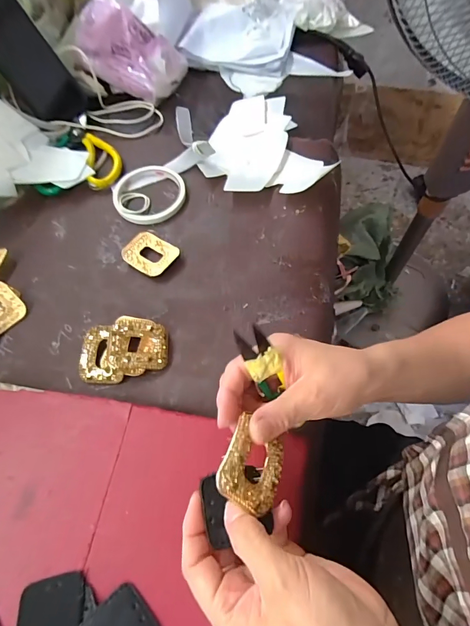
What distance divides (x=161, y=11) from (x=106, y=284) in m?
0.57

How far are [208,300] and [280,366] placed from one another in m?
0.15

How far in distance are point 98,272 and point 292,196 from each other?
24.5 cm

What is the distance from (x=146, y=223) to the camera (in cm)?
43.8

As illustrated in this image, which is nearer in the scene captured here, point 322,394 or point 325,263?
point 322,394

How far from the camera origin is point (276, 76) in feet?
1.87

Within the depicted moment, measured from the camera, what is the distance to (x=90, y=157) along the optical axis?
0.47m

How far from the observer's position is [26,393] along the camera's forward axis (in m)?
0.33

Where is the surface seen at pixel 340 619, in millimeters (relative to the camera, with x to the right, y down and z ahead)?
(51, 149, 173)

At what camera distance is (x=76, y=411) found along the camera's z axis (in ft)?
1.03

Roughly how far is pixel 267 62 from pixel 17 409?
23.60 inches

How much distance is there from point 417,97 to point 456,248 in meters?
0.60

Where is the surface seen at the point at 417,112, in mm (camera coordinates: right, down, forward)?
(693, -760, 1343)

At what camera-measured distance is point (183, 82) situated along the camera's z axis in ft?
1.92

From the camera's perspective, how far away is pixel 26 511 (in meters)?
0.28

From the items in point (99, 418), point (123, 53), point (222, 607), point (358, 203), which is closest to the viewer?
point (222, 607)

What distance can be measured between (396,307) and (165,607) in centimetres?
100.0

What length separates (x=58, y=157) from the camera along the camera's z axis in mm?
463

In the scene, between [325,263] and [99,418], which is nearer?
[99,418]

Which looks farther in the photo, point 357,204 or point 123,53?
point 357,204

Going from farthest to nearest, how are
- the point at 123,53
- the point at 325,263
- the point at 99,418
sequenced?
the point at 123,53 > the point at 325,263 > the point at 99,418

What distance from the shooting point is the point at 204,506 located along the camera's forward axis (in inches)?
9.01

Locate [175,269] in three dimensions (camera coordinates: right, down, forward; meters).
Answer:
(-0.066, -0.049, 0.397)
